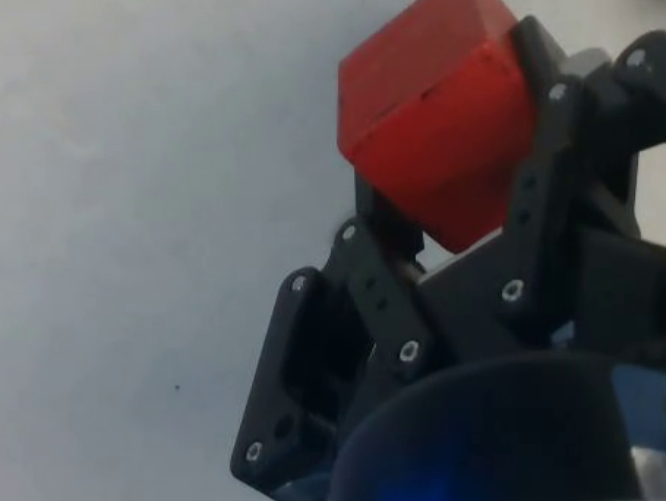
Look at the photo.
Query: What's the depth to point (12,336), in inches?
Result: The camera sees point (12,336) at a depth of 18.2 inches.
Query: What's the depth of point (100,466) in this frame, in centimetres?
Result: In camera coordinates, point (100,466) has a depth of 52.5 centimetres.
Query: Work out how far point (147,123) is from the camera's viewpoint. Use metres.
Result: From the lens, point (147,123) is about 0.384 metres away.
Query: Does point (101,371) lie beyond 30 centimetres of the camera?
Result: Yes.
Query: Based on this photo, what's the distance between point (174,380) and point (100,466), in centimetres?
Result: Between point (174,380) and point (100,466), the distance is 8.8 centimetres.
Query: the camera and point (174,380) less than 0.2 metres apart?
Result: No.
